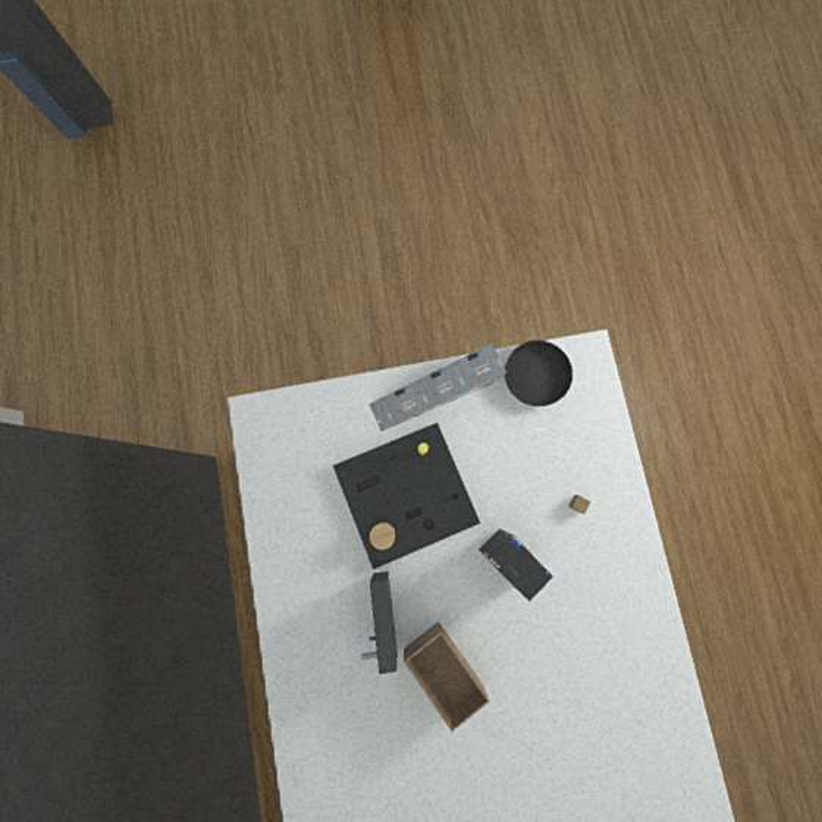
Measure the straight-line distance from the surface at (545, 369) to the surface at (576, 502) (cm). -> 19.3
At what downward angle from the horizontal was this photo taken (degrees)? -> 81
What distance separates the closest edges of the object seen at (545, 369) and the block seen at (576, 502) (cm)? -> 12.8
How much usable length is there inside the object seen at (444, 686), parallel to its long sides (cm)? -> 9.4
